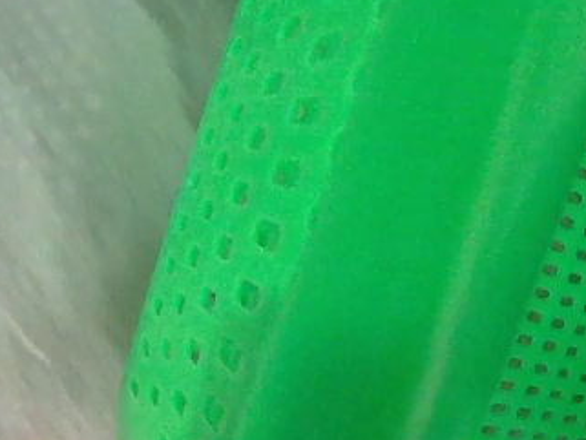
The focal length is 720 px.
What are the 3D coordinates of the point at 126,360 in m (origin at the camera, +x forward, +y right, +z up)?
(0.150, -0.036, -0.030)

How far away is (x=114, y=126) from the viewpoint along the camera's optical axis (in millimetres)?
138

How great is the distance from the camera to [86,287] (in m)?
0.142

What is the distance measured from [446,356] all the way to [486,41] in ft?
0.068

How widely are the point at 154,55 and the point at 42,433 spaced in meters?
0.081

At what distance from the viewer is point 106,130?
0.137 meters

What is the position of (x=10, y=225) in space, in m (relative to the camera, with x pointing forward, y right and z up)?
(0.131, -0.054, -0.001)

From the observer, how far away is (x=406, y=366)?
0.049 meters

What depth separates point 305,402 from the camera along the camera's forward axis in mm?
48

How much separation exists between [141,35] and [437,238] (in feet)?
0.339

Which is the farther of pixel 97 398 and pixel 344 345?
pixel 97 398

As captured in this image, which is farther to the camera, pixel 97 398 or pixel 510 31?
pixel 97 398

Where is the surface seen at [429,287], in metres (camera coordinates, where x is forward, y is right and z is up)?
(0.048, 0.009, -0.005)

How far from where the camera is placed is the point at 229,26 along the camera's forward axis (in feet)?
0.481

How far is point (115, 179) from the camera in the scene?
141mm

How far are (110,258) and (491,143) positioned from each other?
0.108 m

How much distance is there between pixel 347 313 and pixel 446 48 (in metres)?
0.018

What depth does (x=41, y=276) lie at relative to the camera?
0.136 metres

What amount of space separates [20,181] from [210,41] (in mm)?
47

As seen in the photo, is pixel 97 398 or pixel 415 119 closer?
pixel 415 119

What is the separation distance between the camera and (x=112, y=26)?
0.134 m
